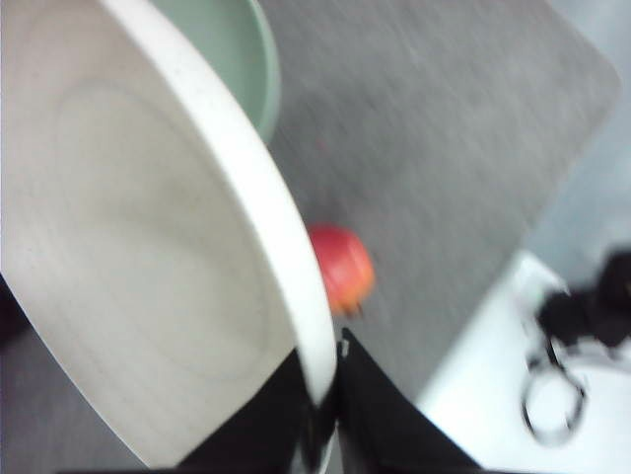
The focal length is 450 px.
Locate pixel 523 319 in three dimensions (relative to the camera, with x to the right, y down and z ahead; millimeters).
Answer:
(217, 93, 501)

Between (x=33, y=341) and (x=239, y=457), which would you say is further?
(x=33, y=341)

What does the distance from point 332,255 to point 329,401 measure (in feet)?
0.907

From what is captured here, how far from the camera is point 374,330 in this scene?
44.3 cm

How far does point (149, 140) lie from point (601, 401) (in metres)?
0.554

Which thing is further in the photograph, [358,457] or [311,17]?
[311,17]

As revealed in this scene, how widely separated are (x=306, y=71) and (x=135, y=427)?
42.4 centimetres

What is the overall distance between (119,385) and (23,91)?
0.119m

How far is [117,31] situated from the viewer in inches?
4.22

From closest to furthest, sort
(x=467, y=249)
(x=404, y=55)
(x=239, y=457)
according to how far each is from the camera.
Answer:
1. (x=239, y=457)
2. (x=467, y=249)
3. (x=404, y=55)

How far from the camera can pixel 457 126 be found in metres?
0.556

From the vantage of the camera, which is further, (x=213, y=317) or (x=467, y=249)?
(x=467, y=249)

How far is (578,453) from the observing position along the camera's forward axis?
47.0 centimetres

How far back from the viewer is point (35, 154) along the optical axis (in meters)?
0.155

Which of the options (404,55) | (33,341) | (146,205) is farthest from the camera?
(404,55)

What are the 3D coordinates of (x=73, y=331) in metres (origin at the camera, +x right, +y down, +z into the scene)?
(-0.112, 0.042, 0.197)

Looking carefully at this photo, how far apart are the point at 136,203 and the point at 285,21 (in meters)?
0.450

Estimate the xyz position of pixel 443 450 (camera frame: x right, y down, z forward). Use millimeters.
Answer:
(19, 35, 73)

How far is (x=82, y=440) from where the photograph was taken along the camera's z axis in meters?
0.338

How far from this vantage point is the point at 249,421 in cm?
8.0

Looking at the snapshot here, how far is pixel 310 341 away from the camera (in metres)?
0.086

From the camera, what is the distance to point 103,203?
0.502 ft

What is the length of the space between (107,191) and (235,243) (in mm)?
54
